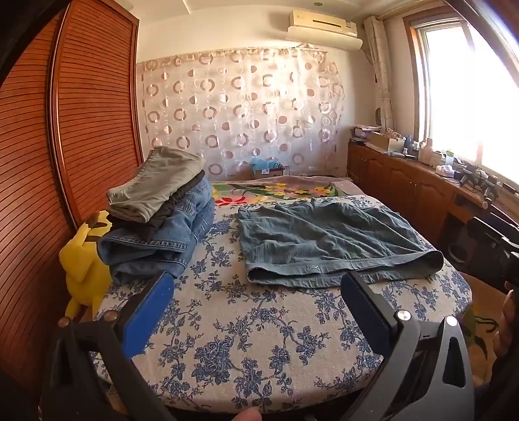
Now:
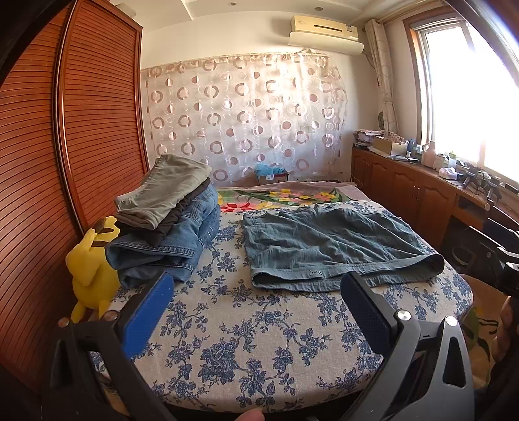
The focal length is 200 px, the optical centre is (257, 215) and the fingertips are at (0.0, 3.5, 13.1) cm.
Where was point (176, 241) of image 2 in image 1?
[169, 235]
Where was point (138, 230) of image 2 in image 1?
[130, 224]
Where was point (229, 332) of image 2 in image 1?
[224, 330]
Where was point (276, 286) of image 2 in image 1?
[272, 282]
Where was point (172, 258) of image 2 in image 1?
[164, 253]
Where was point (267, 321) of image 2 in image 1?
[263, 318]
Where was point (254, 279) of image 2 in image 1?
[249, 274]
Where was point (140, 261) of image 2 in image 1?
[132, 256]
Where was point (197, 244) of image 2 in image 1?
[190, 238]
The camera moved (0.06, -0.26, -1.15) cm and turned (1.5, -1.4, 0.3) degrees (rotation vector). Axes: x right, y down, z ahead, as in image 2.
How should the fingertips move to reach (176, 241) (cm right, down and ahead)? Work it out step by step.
Same point in image 1: (169, 235)
Lens distortion: small
With the camera's turn undone = (169, 235) rotated by (-1.5, 1.4, -0.3) degrees = (175, 241)
Disparity in x = 175 - 176 = -1 px, too small to triangulate
Depth: about 30.2 cm
Right of the camera: about -13.1 cm
Down from the camera: about 4.3 cm
From the fingertips = (right, down, depth) - fingertips = (-13.1, 4.3, 30.2) - (0.0, 3.5, 13.1) = (-13.1, 0.8, 17.1) cm
Between the fingers? no
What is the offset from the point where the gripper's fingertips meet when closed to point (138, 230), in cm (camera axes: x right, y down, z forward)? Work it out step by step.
Same point in image 1: (130, 224)
Lens distortion: too large to triangulate
Depth: about 29.5 cm
Right of the camera: about -20.3 cm
Down from the camera: about 2.6 cm
From the fingertips = (right, down, depth) - fingertips = (-20.3, 2.6, 29.5) - (0.0, 3.5, 13.1) = (-20.3, -0.9, 16.4) cm
Between the fingers? no
